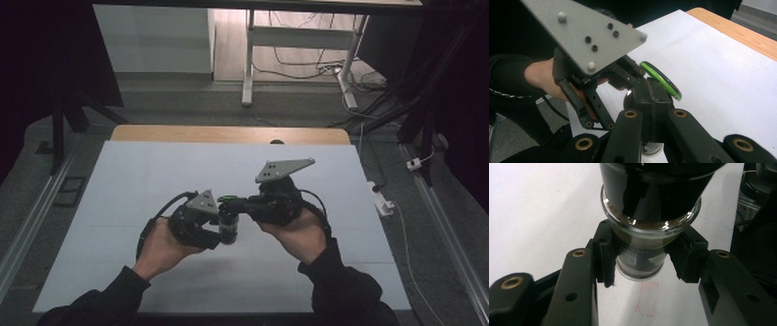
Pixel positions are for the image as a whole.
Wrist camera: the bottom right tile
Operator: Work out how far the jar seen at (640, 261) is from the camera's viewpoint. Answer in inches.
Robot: Its depth is about 4.0 inches.
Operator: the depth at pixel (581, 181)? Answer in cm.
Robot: Depth: 28.0 centimetres.
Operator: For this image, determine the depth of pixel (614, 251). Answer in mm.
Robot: Depth: 97 millimetres.
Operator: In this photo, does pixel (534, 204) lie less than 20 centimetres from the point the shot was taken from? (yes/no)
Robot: no
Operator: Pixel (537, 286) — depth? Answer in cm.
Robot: 6.7 centimetres or so.
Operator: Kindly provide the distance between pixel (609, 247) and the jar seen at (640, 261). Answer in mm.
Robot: That's roughly 29 millimetres.
